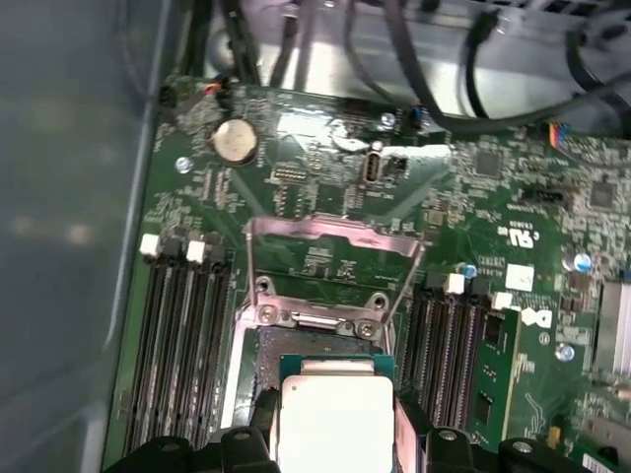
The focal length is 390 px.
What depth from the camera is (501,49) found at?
20.7 centimetres

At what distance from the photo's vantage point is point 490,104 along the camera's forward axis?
20.5cm

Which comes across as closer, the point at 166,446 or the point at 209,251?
the point at 166,446

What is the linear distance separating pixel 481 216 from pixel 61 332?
0.187 m

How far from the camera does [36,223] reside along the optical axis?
0.396ft

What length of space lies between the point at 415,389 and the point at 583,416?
0.275ft

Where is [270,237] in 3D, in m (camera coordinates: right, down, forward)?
(-0.021, -0.002, 0.189)

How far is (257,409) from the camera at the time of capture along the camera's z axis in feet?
0.426

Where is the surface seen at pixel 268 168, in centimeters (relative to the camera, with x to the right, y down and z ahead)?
(-2.2, -3.6, 19.0)

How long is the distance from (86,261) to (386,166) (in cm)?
13.7

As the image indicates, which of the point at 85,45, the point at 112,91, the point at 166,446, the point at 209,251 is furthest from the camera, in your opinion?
the point at 209,251

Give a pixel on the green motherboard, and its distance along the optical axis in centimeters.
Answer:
[493,197], 19.1 centimeters

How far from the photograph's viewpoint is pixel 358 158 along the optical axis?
191mm

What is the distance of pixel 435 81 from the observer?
8.13 inches

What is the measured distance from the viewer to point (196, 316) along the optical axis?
0.184m

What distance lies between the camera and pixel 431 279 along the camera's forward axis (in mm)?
174

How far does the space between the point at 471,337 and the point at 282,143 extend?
129 mm

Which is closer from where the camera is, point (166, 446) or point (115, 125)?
point (166, 446)
